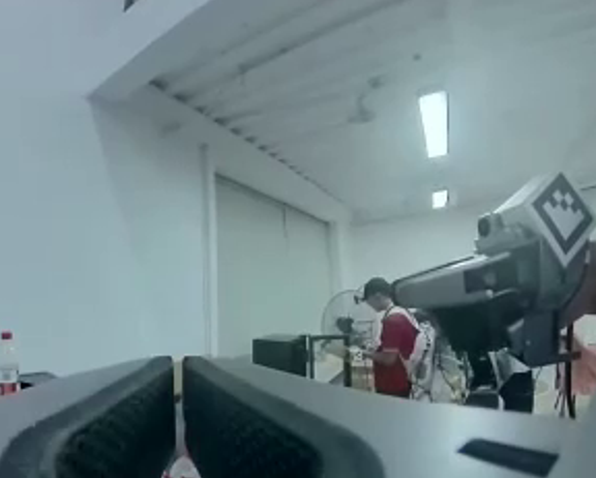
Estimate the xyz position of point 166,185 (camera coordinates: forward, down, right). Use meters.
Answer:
(1.966, -0.365, -0.873)

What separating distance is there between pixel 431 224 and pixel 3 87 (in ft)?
18.510

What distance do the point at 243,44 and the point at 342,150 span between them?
178.7 centimetres

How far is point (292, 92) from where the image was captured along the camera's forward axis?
221.2cm

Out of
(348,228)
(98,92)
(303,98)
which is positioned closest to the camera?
(98,92)

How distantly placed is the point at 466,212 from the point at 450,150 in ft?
6.721

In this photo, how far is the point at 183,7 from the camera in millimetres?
1125

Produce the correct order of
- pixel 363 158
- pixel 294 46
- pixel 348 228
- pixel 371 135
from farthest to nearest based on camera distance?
1. pixel 348 228
2. pixel 363 158
3. pixel 371 135
4. pixel 294 46

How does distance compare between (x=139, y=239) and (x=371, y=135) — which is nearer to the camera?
(x=139, y=239)

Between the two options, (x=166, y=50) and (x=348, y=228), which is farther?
(x=348, y=228)

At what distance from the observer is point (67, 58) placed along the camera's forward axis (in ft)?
4.183

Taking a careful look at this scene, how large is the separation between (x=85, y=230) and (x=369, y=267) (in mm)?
4826

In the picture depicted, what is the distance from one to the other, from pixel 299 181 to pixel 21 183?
10.535 ft

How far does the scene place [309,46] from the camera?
1.783 meters

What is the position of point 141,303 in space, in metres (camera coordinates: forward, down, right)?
(1.676, 0.404, -0.892)

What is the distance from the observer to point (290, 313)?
3715mm

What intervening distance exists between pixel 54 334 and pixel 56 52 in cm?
158.8

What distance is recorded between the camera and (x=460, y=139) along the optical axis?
3.194 metres

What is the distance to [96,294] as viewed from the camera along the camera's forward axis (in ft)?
4.586

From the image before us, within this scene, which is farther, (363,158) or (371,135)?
(363,158)

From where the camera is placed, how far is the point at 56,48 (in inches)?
47.60

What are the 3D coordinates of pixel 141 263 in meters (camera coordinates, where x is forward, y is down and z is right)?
(1.709, 0.167, -0.914)

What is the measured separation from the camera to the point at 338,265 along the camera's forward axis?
5185mm
